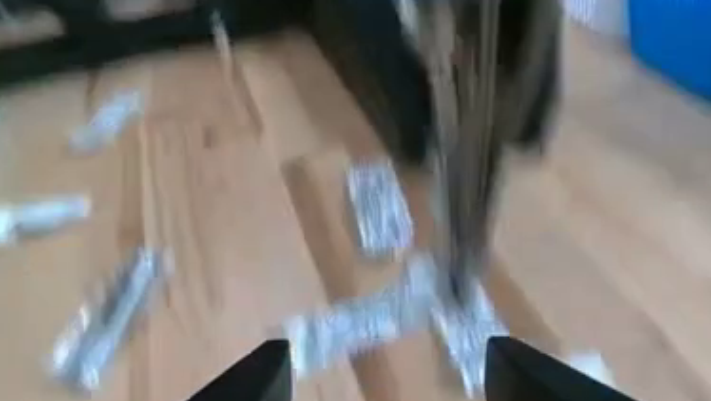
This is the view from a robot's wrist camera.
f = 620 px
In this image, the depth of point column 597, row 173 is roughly 36 cm.
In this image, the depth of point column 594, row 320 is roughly 27 cm.
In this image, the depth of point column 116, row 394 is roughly 27 cm.
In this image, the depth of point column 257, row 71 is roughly 52 cm.
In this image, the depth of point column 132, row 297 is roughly 31 cm.
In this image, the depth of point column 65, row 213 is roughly 38 cm.
